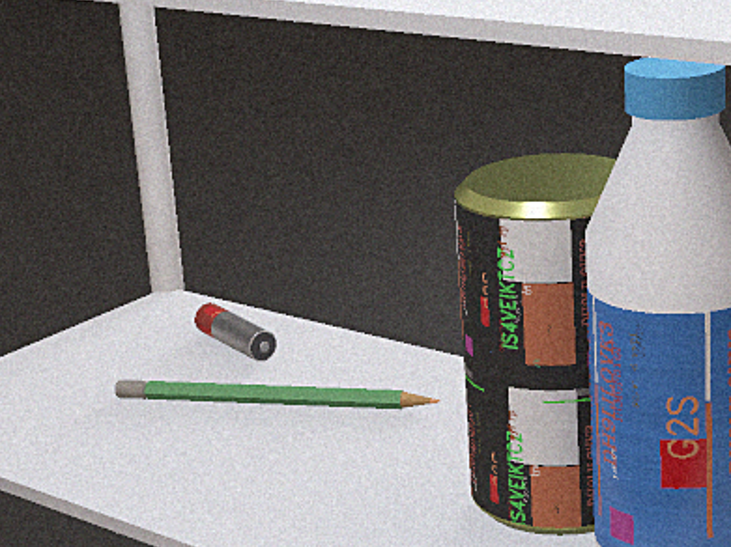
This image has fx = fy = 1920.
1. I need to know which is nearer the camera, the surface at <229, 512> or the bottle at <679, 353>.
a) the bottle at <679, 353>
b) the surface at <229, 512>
a
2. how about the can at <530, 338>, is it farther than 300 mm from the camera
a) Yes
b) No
a
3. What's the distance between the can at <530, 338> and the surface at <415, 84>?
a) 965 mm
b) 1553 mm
b
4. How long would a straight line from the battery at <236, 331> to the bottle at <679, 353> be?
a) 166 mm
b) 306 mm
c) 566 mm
b
